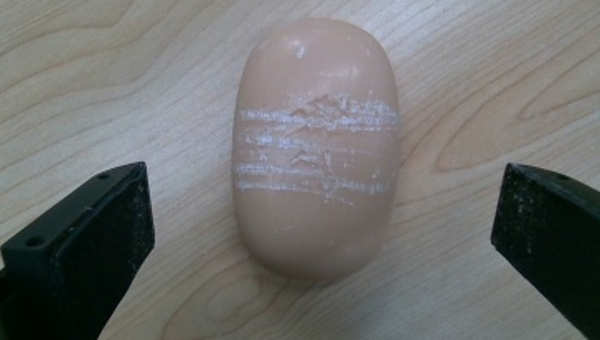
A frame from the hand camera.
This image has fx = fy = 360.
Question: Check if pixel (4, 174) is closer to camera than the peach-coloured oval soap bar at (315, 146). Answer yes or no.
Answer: No

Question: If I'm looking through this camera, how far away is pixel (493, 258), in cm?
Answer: The camera is 14.5 cm from pixel (493, 258).

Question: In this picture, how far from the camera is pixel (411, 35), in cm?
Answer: Around 14.7 cm.

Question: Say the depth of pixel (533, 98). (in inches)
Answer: Estimated at 5.8 in.

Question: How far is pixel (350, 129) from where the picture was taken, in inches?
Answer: I'd say 4.7 in.

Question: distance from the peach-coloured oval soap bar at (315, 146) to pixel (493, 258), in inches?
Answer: They're about 3.5 in apart.

